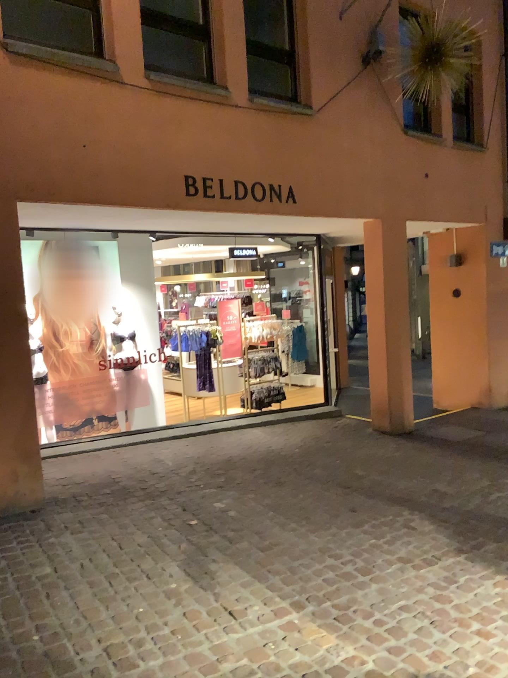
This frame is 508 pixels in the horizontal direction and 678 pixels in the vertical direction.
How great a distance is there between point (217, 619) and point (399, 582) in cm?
106

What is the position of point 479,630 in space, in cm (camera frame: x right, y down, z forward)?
(105, 139, 261)

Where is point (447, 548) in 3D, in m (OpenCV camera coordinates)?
(1.22, 1.36, 3.53)

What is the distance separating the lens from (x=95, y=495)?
4277 mm

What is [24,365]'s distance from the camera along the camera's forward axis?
398 centimetres

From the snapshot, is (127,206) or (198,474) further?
(198,474)

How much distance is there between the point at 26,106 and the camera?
3941 millimetres

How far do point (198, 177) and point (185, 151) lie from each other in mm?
245

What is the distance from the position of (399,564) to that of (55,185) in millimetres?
3453

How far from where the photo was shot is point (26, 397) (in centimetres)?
400

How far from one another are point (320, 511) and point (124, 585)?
5.39 ft

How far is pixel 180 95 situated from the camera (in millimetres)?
4801

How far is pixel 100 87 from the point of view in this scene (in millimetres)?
4316

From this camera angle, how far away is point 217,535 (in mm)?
3639

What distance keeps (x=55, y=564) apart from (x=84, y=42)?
3618 millimetres

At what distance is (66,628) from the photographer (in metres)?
2.56

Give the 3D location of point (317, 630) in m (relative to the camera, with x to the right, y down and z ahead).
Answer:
(0.30, 1.39, 2.61)

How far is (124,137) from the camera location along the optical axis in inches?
176

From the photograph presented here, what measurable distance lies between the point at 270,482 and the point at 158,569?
1722 millimetres
